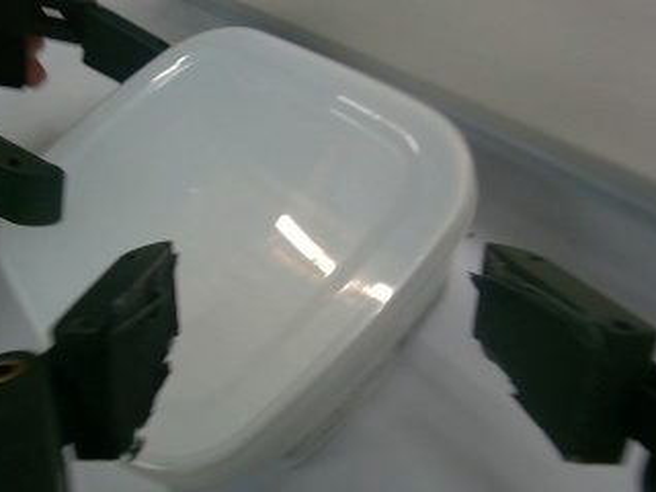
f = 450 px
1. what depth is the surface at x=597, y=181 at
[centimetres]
16.4 cm
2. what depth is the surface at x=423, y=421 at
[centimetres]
14.3 cm
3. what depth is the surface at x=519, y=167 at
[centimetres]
17.8 cm
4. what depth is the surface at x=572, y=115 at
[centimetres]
16.7 cm
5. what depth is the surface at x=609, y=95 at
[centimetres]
16.8 cm
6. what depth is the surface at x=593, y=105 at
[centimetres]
16.7 cm
